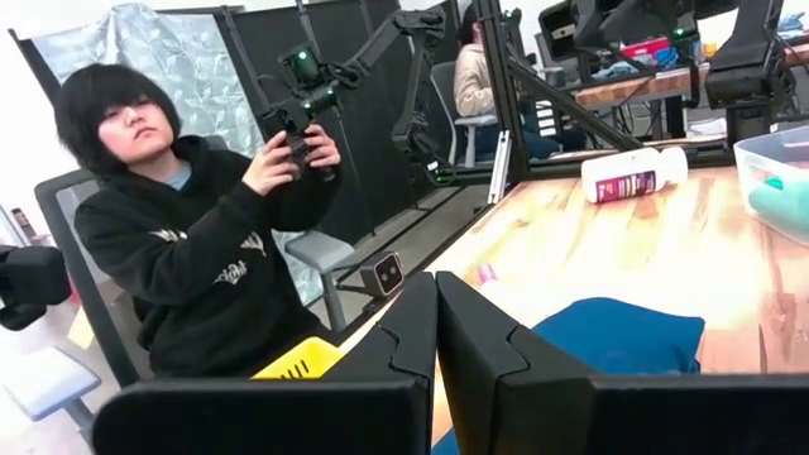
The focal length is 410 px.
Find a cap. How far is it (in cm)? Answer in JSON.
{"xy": [673, 156], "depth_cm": 57.9}
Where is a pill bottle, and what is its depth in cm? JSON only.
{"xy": [627, 175], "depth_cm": 58.9}
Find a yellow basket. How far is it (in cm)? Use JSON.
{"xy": [312, 355], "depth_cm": 37.7}
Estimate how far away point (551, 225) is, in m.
0.607
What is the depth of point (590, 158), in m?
0.772
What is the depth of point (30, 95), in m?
1.837
